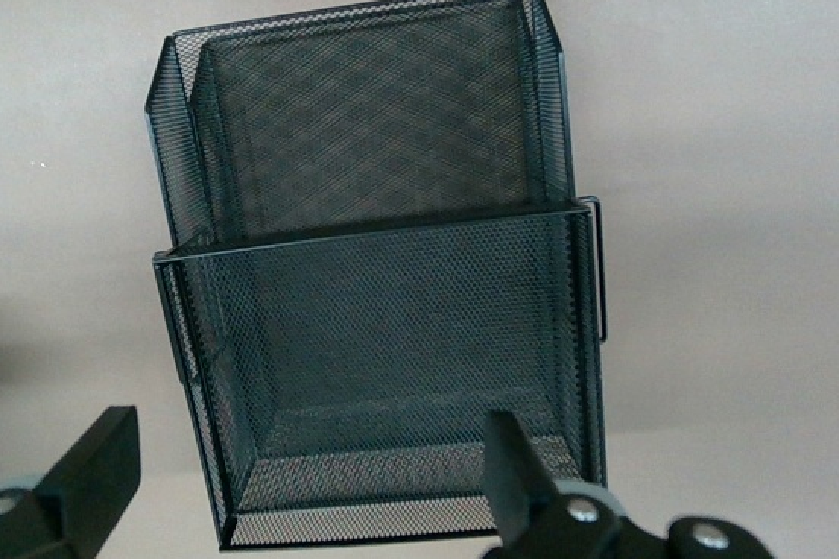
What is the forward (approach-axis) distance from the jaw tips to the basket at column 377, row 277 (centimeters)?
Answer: 31.1 centimeters
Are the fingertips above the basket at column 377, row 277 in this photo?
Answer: no
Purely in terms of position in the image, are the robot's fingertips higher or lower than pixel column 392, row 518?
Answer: higher
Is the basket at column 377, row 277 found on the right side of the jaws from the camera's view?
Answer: yes
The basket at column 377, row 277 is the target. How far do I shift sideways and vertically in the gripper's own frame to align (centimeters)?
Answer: right by 3.1 centimeters; down by 3.0 centimeters
